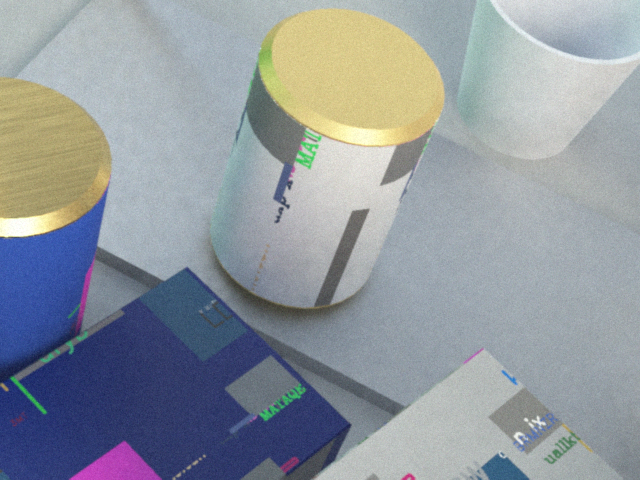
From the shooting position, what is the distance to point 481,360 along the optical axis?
1.303 feet

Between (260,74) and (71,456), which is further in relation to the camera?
(260,74)

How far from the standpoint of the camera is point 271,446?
19.82 inches

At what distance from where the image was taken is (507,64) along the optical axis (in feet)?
2.124

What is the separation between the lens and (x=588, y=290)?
25.01 inches

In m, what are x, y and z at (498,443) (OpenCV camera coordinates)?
(0.049, 0.056, 0.380)

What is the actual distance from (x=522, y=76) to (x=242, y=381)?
0.725 ft

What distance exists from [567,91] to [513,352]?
5.17 inches

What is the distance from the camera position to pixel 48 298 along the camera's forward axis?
0.488 metres

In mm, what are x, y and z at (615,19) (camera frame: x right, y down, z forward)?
(148, -111, 689)

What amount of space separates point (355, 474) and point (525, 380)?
24.3 cm

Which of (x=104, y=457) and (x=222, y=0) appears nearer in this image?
(x=104, y=457)

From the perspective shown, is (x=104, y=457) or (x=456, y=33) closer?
(x=104, y=457)

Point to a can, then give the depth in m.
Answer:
[323,155], 0.512 m

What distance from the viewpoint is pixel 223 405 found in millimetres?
510

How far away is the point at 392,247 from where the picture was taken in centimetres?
62.2

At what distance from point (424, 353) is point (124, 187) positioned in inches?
5.92

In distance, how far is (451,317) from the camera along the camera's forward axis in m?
0.604
